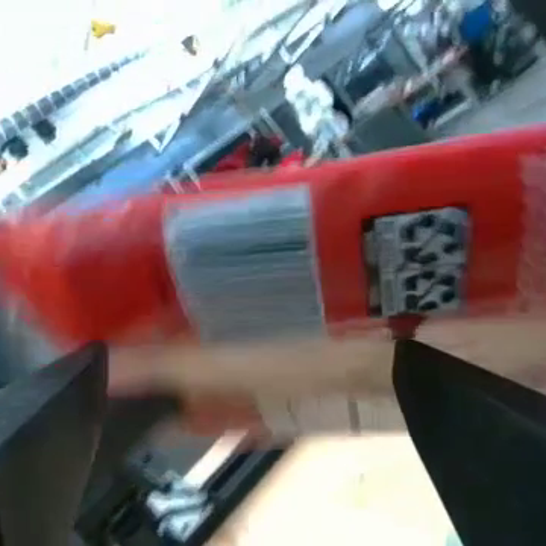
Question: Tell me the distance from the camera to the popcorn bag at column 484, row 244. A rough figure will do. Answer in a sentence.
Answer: Measured from the camera, the popcorn bag is 9 centimetres away.

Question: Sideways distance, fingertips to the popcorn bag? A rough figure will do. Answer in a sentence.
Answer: Lining my fingers up with the popcorn bag takes a sideways move of 4 centimetres to the right.

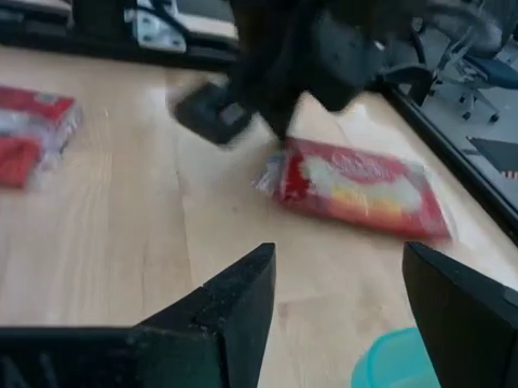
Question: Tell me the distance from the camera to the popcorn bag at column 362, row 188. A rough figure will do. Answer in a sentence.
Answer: Measured from the camera, the popcorn bag at column 362, row 188 is 29 centimetres away.

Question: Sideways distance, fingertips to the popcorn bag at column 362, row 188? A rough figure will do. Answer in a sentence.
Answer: Lining my fingers up with the popcorn bag at column 362, row 188 takes a sideways move of 4 centimetres to the right.

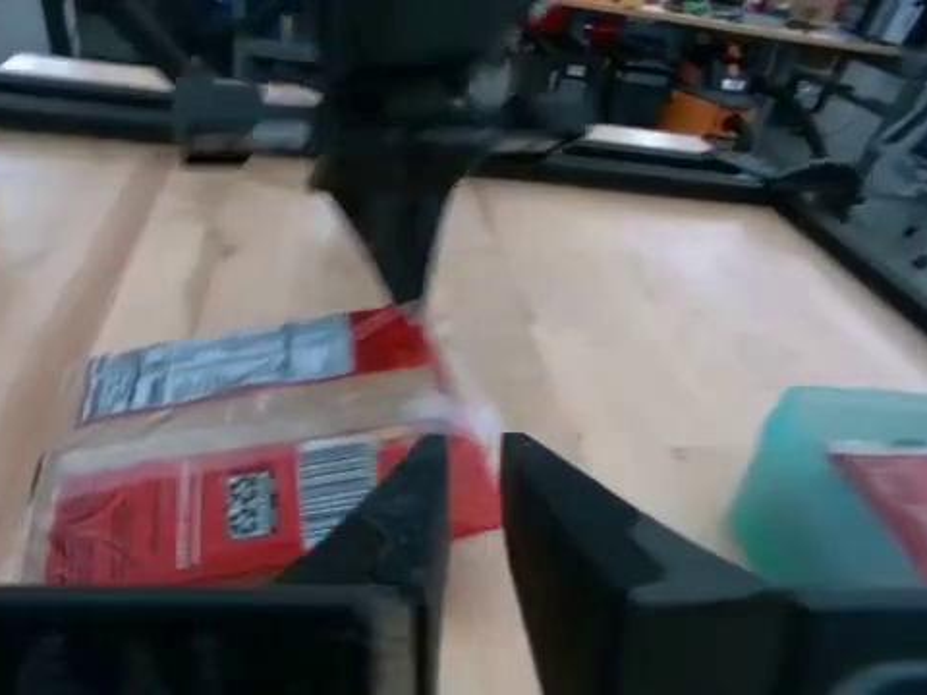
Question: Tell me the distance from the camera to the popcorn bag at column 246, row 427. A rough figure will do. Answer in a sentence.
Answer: Measured from the camera, the popcorn bag at column 246, row 427 is 23 centimetres away.

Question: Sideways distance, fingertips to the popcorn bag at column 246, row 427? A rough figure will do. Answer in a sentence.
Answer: Lining my fingers up with the popcorn bag at column 246, row 427 takes a sideways move of 7 centimetres to the left.

